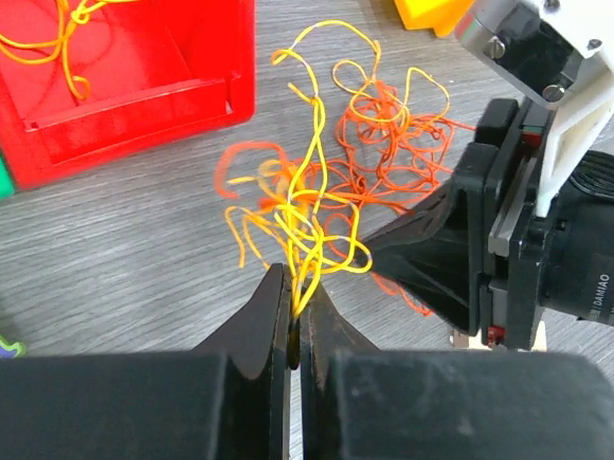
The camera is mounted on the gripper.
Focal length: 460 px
Comparing how far pixel 8,142 and pixel 576,160 are from the camera, the nearer is pixel 576,160.
The camera is separated from pixel 554,272 by 16.7 centimetres.
Pixel 111,289 lies at roughly 22.4 centimetres from the camera.
Depth comparison of pixel 438,124 and pixel 20,322: the farther is pixel 438,124.
Pixel 108,288 sits 22.4 centimetres from the camera.
Straight-line distance, pixel 20,322 to pixel 438,124: 30.2 centimetres.
